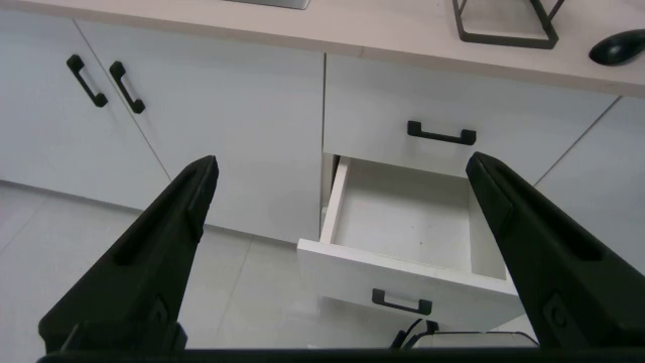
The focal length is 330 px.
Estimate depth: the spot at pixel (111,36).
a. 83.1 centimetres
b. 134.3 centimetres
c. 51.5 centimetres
c.
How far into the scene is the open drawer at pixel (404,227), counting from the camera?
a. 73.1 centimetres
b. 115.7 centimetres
a.
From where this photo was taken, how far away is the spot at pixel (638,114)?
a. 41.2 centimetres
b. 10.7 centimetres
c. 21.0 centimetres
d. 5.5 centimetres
a.
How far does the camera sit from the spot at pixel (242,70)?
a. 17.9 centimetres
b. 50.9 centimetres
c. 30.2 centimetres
b.
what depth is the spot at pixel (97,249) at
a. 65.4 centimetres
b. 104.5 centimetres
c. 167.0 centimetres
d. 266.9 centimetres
b.
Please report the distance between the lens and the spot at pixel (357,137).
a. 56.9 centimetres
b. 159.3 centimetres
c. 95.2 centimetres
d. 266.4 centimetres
a.
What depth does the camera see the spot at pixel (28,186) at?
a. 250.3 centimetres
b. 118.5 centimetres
b.
